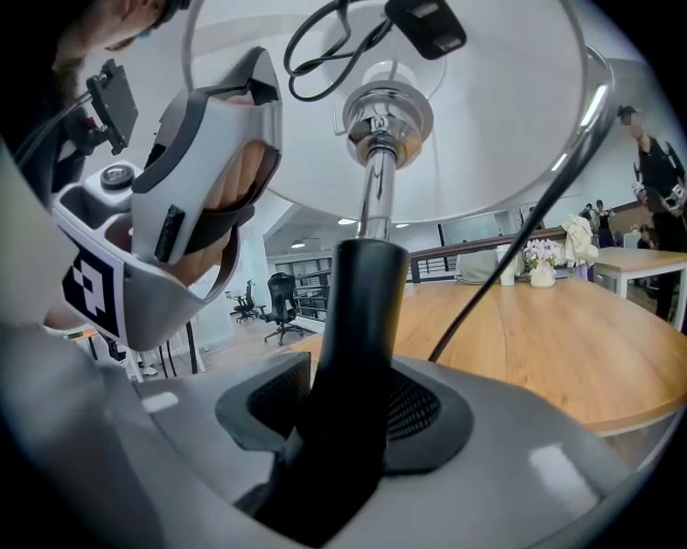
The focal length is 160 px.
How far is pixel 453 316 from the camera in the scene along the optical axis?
1.463 ft

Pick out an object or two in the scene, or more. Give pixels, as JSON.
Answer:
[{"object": "black cord", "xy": [494, 275]}, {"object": "chrome socket", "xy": [375, 119]}]

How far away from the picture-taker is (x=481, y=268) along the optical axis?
26.91 inches
